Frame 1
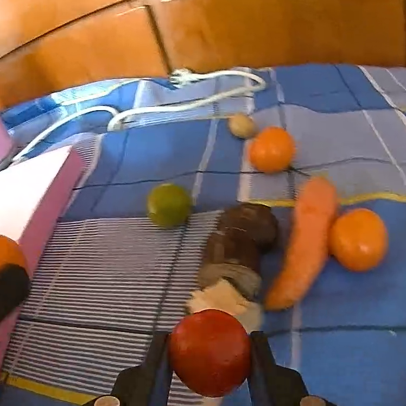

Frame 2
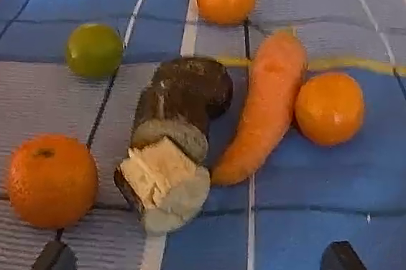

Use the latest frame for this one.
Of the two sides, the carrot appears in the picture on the right.
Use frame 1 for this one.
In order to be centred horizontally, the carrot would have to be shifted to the left.
